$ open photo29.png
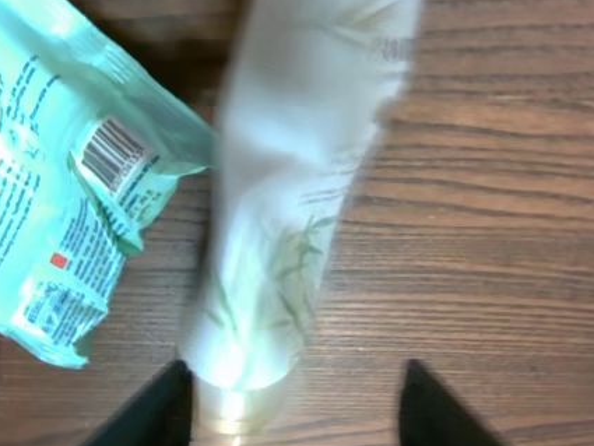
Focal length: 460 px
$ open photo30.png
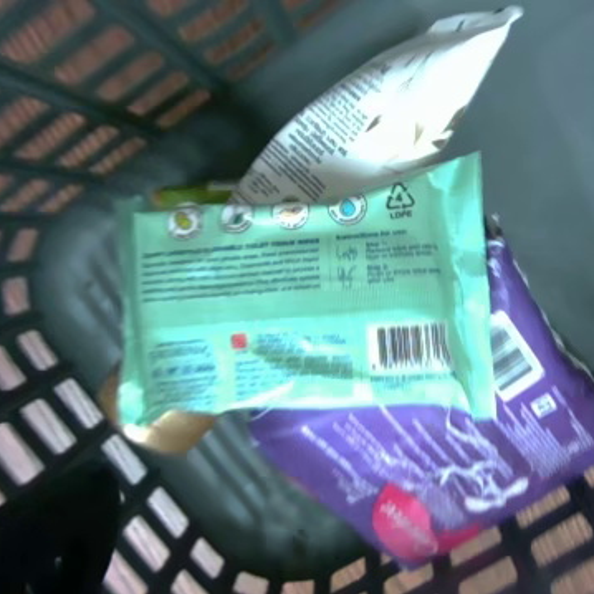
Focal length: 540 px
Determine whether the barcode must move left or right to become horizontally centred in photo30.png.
left
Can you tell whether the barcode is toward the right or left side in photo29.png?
left
